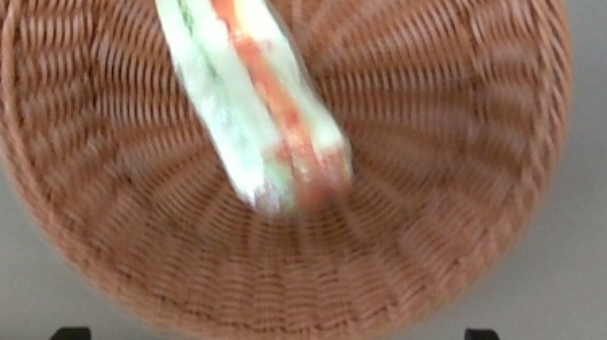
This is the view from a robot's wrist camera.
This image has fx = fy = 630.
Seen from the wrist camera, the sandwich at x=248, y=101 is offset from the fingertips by 0.8 inches left.
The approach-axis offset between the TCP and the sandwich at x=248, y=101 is 4.2 inches.
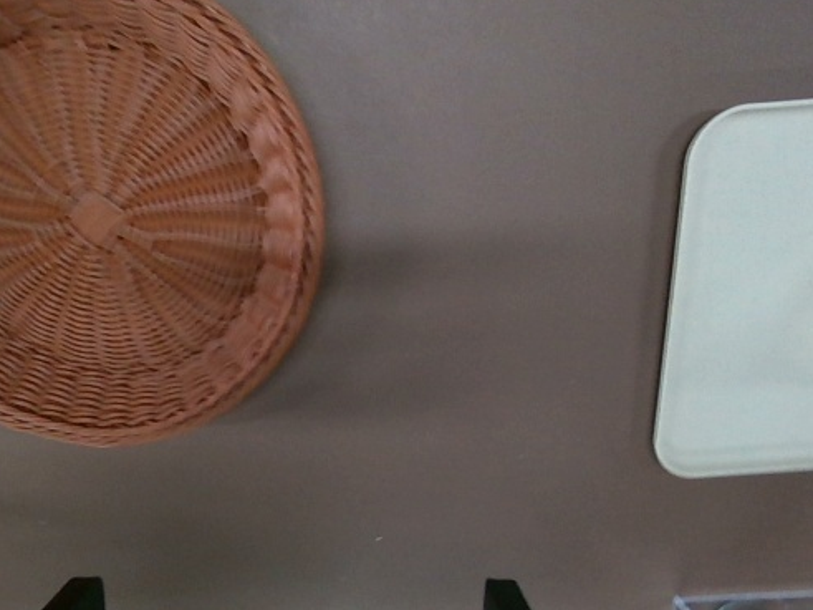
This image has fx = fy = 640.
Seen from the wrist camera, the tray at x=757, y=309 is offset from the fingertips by 12.0 inches right.
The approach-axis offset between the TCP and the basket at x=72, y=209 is 11.1 inches.
